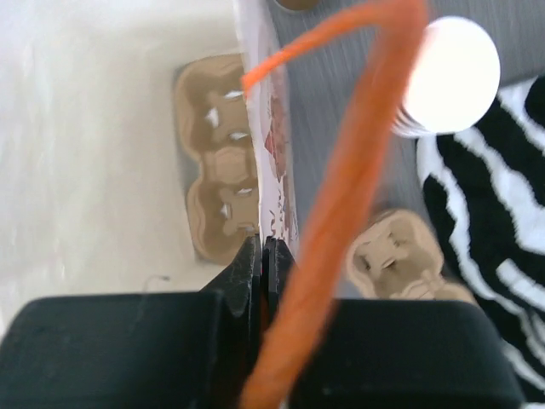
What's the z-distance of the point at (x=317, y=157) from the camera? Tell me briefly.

Around 41.0 centimetres.

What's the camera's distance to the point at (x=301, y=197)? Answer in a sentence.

Its depth is about 41.5 centimetres.

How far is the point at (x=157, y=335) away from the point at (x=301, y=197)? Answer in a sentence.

I get 38.6 centimetres.

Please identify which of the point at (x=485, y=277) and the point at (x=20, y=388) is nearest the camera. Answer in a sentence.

That would be the point at (x=20, y=388).

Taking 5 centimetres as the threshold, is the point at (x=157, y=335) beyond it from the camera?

no

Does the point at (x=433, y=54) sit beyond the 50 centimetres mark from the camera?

no

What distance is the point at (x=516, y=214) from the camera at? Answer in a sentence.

The camera is 35.0 centimetres from the point at (x=516, y=214).

